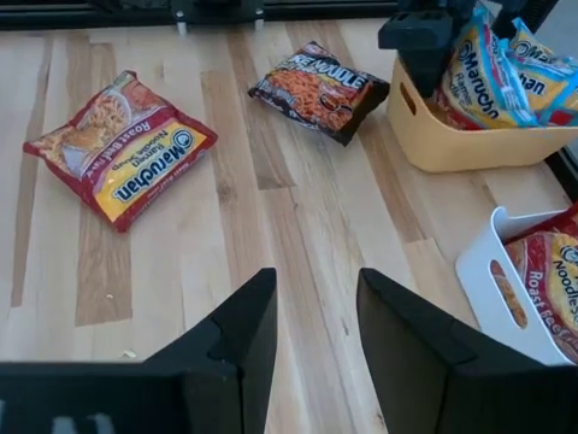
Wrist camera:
Report the depth value at the spot at pixel 385,170. 45.3 cm
Report the depth value at the spot at pixel 497,60. 39.2 cm
Report the depth value at the spot at pixel 372,404. 32.2 cm
Report the depth value at the spot at pixel 375,238. 40.5 cm
Report the depth value at the spot at pixel 175,180. 41.1 cm
Report the depth value at the spot at pixel 424,154. 42.5 cm
Find the depth of the spot at pixel 301,299. 36.1 cm
